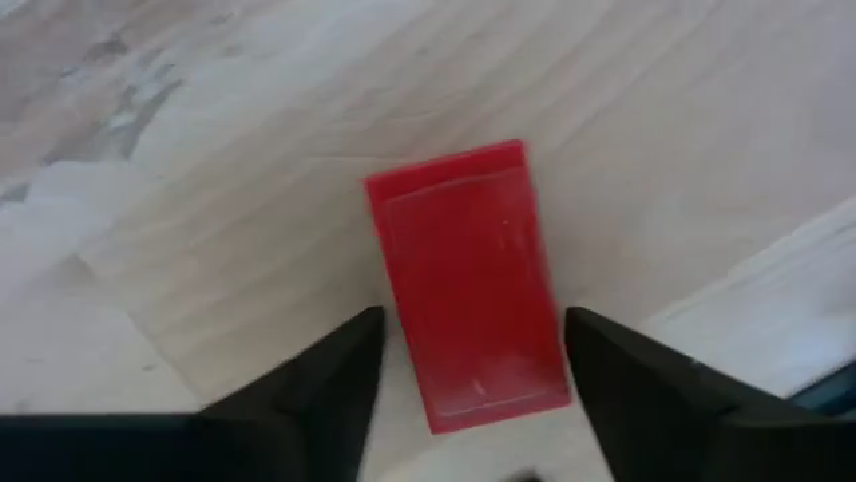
distance from fingertips to the red block at (466, 284) in cm? Format: JSON
=> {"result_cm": 2.2}
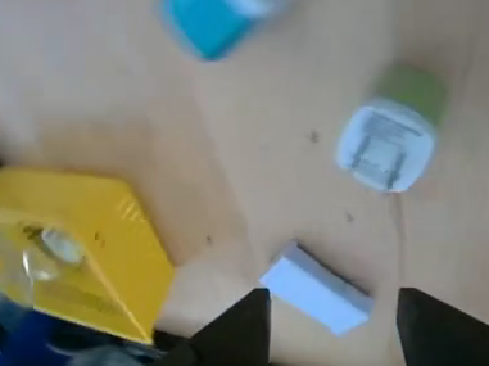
distance from fingertips to the small pale-blue block at (317, 290) in cm? Format: JSON
=> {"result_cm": 14.8}
